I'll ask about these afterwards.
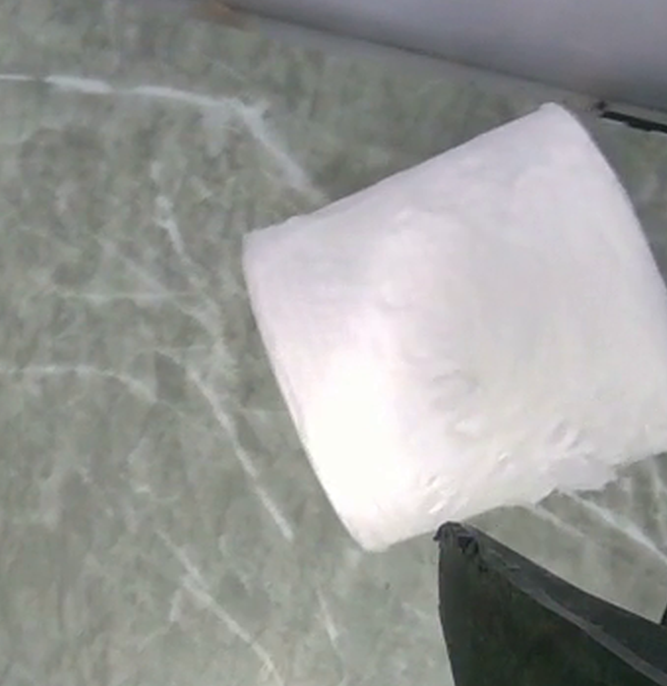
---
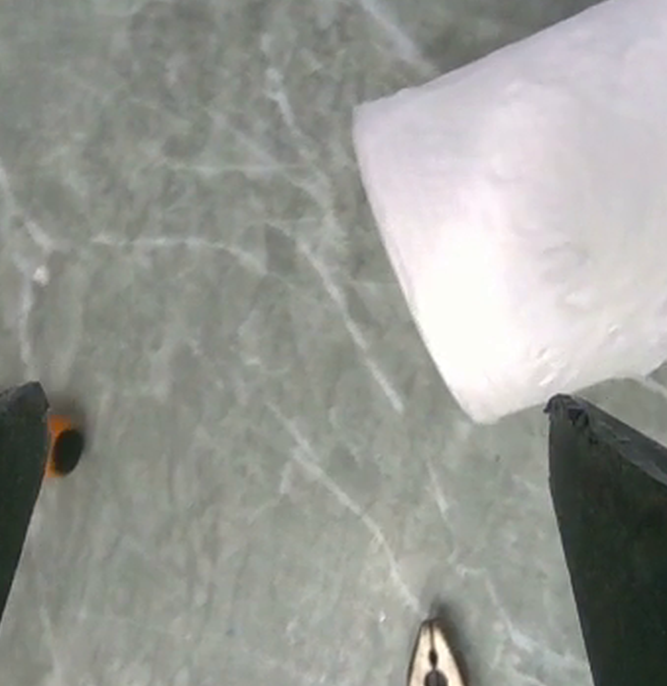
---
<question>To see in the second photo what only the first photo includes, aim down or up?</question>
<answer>up</answer>
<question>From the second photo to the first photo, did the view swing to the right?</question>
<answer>yes</answer>
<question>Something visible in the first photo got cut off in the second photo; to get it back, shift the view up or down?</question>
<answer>up</answer>
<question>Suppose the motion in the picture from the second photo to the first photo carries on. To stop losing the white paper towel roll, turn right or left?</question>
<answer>left</answer>
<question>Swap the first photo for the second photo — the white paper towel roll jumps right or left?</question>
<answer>right</answer>
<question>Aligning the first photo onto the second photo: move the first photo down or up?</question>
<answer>up</answer>
